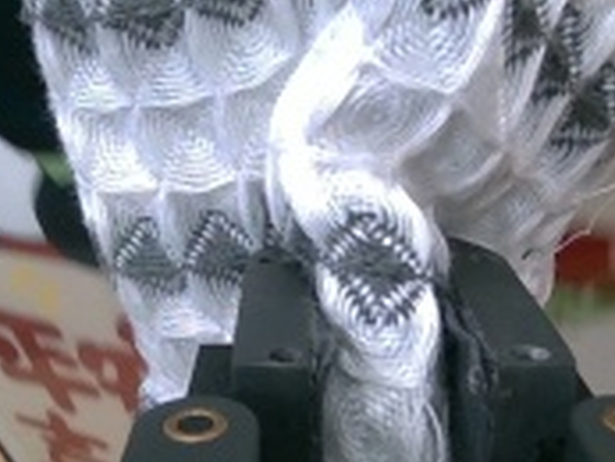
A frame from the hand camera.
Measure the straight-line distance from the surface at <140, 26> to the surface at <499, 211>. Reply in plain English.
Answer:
The distance of the surface at <140, 26> from the surface at <499, 211> is about 5cm.
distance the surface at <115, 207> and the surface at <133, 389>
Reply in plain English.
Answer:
Measured in 3D, the distance from the surface at <115, 207> to the surface at <133, 389> is 15cm.
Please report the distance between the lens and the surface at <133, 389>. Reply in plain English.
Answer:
The surface at <133, 389> appears at a camera distance of 24cm.
